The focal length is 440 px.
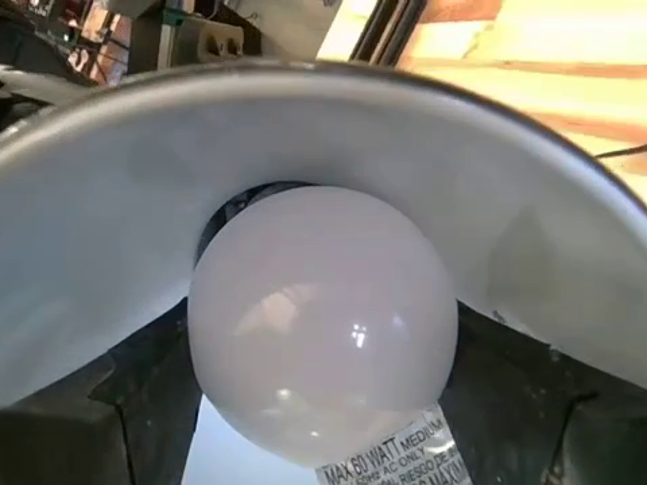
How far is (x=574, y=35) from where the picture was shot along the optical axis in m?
0.380

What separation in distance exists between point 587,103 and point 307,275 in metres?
0.368

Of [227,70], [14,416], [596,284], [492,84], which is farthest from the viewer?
[492,84]

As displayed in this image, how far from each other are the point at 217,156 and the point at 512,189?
0.174 ft

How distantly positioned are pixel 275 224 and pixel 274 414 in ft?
0.107

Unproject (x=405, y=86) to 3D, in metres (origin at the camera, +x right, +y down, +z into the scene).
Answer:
(0.012, -0.024, 0.069)

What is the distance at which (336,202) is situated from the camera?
81 millimetres

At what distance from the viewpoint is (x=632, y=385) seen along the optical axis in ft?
0.218

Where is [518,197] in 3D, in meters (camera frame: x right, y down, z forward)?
(0.035, -0.008, 0.083)

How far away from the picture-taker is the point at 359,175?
0.086m

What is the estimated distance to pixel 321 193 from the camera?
83 mm

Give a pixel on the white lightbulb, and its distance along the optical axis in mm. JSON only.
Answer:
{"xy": [320, 330], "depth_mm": 74}

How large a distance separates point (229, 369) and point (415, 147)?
0.162 ft

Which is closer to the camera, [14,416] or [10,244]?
[14,416]

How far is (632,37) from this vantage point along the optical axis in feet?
1.148

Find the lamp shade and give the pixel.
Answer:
[26, 310]

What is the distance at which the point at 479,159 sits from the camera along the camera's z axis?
7.7cm

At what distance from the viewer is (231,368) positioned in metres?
0.074

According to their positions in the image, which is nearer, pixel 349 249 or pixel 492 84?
pixel 349 249
